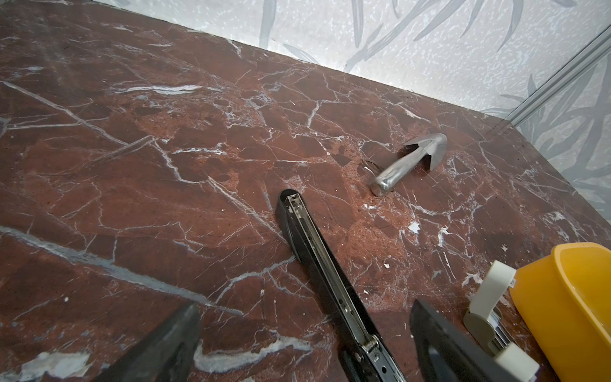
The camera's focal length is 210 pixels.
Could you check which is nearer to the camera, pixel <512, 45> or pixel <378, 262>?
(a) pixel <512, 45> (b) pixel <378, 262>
b
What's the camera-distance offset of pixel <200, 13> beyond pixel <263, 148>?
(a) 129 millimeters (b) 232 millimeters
a
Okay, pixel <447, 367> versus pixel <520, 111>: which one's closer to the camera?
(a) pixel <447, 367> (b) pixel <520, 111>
a
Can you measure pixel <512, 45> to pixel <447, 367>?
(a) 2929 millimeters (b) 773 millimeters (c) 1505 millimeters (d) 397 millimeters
b
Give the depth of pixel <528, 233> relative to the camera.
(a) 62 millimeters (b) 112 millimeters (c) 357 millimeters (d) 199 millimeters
c
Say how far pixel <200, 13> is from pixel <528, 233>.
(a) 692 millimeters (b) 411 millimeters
a
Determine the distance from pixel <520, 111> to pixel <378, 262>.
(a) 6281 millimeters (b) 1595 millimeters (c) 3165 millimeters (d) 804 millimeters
d
